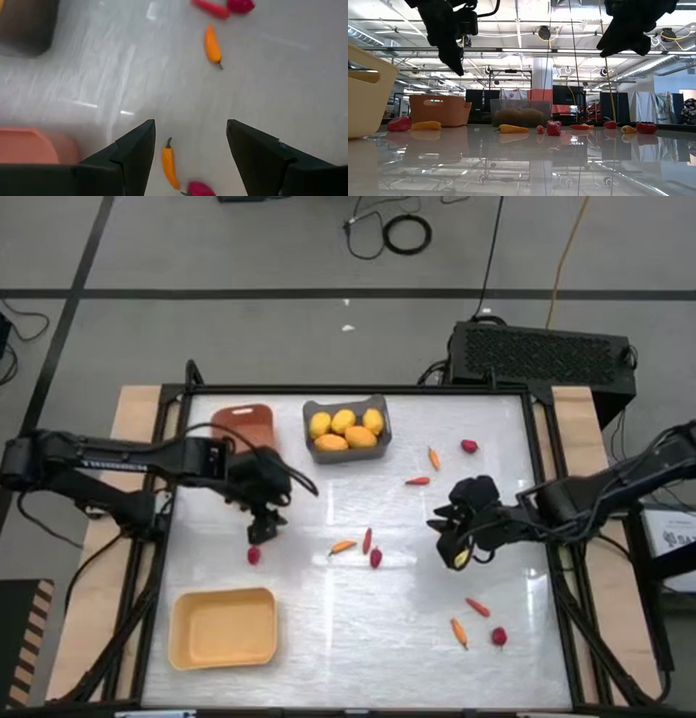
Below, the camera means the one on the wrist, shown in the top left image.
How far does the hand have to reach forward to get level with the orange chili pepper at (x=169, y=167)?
About 74 millimetres, forward only.

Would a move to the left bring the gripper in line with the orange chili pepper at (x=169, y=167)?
Yes.

